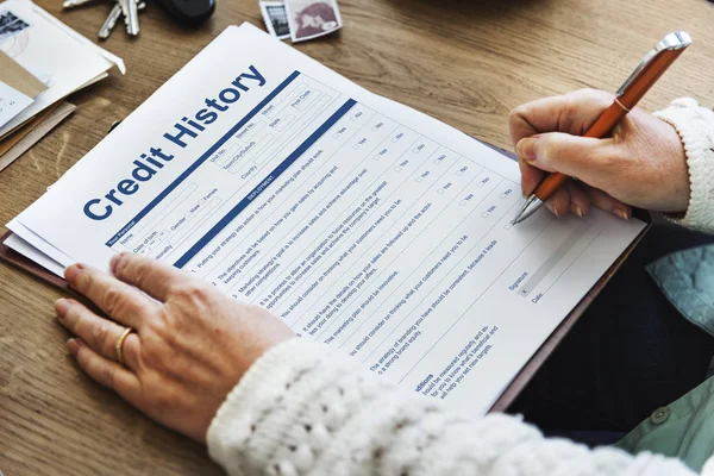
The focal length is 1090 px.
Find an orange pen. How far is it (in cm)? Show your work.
Location: (615, 110)
Opposite edges: (515, 221), (684, 33)
Size in the image = √((684 - 515)² + (221 - 33)²) = 253 px
True size ≈ 13.0 cm
Distance from the camera = focal length × true size / size in the image = 1090 × 13.0 / 253 = 56.0 cm
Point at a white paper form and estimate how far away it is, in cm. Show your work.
Location: (333, 220)
Opposite edges: (100, 144), (576, 301)
Size in the image = √((576 - 100)² + (301 - 144)²) = 501 px
True size ≈ 27.2 cm
Distance from the camera = focal length × true size / size in the image = 1090 × 27.2 / 501 = 59.2 cm
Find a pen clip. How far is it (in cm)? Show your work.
Location: (656, 51)
Opposite edges: (617, 93), (686, 32)
Size in the image = √((686 - 617)² + (93 - 32)²) = 92 px
True size ≈ 4.5 cm
Distance from the camera = focal length × true size / size in the image = 1090 × 4.5 / 92 = 53.3 cm
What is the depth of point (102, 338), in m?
0.549
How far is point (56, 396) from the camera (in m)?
0.547
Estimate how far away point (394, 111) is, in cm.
62.7
